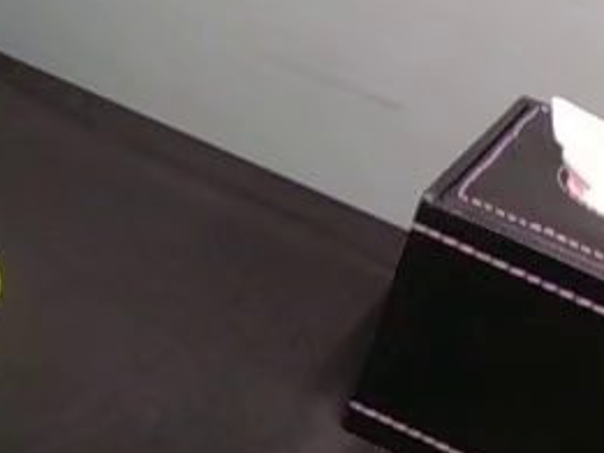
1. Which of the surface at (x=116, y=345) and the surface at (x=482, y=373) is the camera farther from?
The surface at (x=116, y=345).
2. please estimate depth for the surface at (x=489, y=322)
Approx. 10.9 inches.
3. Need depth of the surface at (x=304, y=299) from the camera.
Approx. 14.9 inches.
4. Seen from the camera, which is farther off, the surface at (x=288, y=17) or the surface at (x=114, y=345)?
The surface at (x=288, y=17).
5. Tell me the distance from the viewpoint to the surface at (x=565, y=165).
Approx. 12.2 inches.
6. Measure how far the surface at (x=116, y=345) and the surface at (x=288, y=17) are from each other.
Approx. 17.6 inches.
